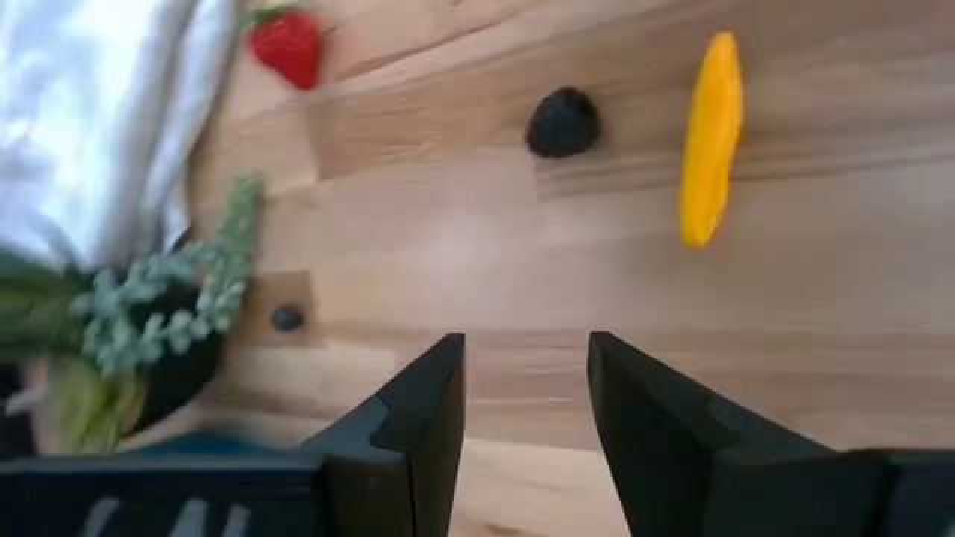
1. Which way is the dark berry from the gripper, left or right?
right
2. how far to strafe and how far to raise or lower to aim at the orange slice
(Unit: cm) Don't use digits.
six centimetres to the right / four centimetres up
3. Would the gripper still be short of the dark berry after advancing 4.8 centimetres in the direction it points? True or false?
true
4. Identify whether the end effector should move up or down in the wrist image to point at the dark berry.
up
